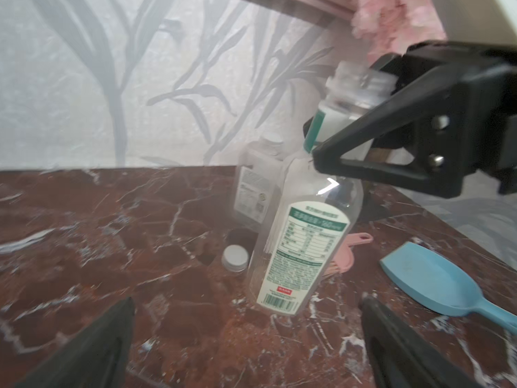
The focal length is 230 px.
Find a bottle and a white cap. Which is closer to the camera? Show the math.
Bottle: pixel (307, 224), depth ≈ 16.5 cm
White cap: pixel (236, 256), depth ≈ 35.7 cm
Comparison: 16.5 < 35.7
Answer: bottle
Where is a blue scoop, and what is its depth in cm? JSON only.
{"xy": [425, 274], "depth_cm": 42.3}
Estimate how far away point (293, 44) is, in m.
0.578
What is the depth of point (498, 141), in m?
0.114
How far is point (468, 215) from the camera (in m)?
0.630
